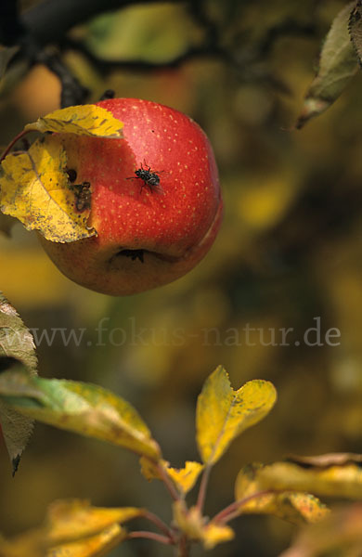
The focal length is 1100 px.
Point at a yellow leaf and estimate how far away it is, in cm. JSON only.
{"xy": [228, 412], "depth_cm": 33.7}
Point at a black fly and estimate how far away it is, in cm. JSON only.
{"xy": [148, 178], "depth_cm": 36.9}
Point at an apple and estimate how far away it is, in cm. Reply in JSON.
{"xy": [141, 200], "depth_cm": 37.3}
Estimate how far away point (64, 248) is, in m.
0.39
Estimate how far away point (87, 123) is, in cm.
35.3
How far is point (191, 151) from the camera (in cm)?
38.6
